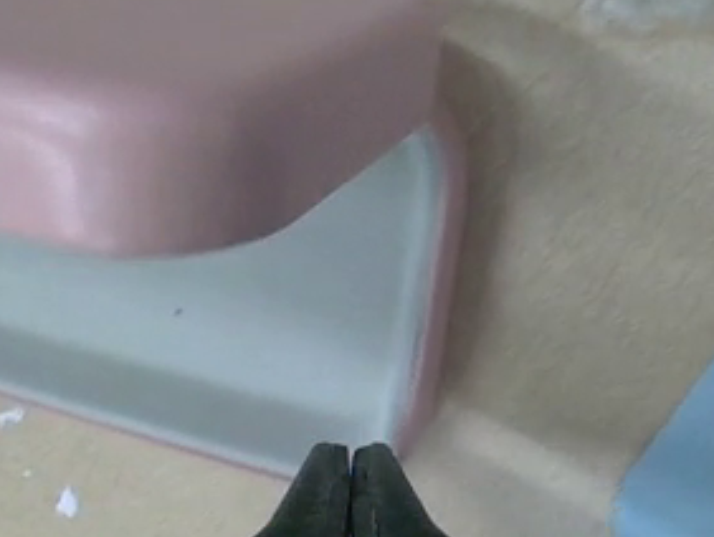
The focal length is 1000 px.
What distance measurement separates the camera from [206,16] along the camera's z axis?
0.373ft

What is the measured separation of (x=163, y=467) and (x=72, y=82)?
12.4cm

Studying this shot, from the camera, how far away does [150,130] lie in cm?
8.2

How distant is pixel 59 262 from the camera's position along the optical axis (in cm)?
19.0

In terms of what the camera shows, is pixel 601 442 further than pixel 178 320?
No

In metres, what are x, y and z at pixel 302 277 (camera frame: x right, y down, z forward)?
(-0.009, 0.002, 0.172)

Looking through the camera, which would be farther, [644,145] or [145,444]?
[145,444]

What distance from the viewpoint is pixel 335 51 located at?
0.341 ft

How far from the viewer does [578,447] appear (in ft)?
0.532

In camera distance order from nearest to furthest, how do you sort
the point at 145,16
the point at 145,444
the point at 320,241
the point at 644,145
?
the point at 145,16 < the point at 644,145 < the point at 320,241 < the point at 145,444

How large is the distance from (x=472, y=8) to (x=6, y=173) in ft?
0.283

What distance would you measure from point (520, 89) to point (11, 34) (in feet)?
0.260

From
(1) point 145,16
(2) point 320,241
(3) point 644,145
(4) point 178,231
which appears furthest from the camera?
(2) point 320,241

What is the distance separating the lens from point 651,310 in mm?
152

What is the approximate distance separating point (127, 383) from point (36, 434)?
28mm

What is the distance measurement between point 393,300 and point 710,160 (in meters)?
0.054

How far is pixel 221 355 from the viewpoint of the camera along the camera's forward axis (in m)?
0.183

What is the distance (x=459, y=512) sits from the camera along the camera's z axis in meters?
0.173

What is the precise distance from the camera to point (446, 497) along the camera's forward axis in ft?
0.569

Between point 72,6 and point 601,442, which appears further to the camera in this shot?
point 601,442

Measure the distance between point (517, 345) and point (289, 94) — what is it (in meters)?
0.081

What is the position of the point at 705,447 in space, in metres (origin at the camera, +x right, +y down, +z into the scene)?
(0.055, 0.028, 0.154)

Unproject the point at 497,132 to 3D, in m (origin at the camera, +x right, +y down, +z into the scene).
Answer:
(0.021, -0.020, 0.154)
